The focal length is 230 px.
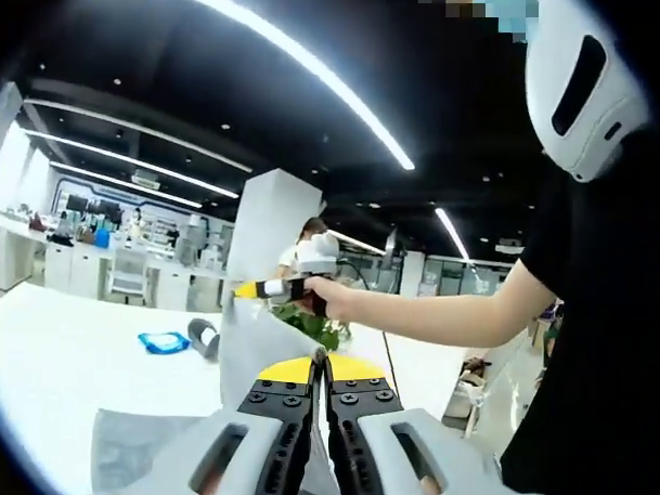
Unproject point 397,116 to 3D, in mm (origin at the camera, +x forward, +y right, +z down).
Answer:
(2146, 737, -1440)

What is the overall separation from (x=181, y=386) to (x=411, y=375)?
831 mm

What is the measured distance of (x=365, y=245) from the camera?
5234 mm

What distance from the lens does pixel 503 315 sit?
0.763 ft

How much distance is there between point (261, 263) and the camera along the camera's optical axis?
10.999 feet

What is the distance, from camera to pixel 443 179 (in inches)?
120.77

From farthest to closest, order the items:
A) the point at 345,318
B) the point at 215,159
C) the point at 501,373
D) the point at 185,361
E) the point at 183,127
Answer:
1. the point at 215,159
2. the point at 183,127
3. the point at 501,373
4. the point at 185,361
5. the point at 345,318

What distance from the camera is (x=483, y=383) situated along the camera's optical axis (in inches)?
30.59

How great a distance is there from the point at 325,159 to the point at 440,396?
11.036ft

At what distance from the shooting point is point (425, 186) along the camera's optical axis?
3395 mm

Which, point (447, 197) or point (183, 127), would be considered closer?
point (183, 127)

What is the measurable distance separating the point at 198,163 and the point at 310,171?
2307 millimetres

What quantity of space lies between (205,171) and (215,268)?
2228 mm

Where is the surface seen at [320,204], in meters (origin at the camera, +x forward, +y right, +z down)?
(4.302, -0.186, -0.821)

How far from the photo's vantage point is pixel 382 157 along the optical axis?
3.03 meters

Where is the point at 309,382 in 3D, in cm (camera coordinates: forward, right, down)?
(8.3, -0.8, 5.6)

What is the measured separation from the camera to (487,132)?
1909 mm

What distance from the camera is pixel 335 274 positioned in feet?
1.30

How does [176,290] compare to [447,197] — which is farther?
[447,197]

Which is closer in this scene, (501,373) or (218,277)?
(501,373)

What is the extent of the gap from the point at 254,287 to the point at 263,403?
0.32 metres

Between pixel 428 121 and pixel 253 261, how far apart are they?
3.07m

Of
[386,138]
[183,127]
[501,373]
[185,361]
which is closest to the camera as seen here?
[185,361]
